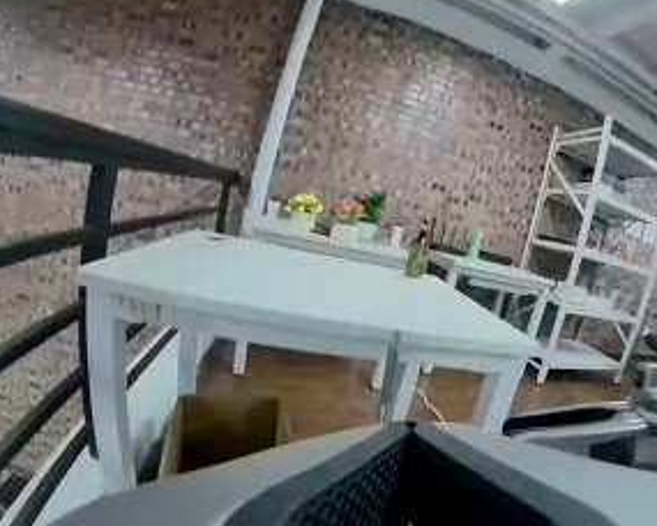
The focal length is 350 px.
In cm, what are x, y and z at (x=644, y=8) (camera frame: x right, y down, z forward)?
(184.4, -161.4, 129.0)

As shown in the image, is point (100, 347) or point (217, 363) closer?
point (100, 347)

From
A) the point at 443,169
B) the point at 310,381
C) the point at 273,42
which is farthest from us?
the point at 443,169

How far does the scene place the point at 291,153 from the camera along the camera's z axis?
231.3cm

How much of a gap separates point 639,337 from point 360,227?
3478mm

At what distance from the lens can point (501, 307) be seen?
263.6 centimetres

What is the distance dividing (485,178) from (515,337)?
221.4cm

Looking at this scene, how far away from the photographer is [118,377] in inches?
22.75

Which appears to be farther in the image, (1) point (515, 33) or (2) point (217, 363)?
(1) point (515, 33)

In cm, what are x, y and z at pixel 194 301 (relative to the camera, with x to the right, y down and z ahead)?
(-19.7, 5.5, 51.3)

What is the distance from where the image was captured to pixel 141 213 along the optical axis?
91.49 inches

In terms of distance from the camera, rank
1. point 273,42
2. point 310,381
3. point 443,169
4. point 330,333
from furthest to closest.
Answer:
point 443,169, point 273,42, point 310,381, point 330,333

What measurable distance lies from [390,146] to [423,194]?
42.4 cm

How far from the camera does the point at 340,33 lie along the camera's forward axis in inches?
85.55

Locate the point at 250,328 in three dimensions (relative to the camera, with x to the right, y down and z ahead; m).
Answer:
(-0.123, 0.101, 0.545)

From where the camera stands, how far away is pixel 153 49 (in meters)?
2.108

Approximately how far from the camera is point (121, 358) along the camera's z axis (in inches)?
22.89

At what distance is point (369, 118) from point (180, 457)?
219.4cm

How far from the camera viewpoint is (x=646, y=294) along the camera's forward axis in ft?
7.148

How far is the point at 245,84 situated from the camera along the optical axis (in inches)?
86.83

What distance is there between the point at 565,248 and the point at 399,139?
1.447 metres

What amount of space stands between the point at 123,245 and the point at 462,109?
2.589 m

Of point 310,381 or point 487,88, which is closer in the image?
point 310,381
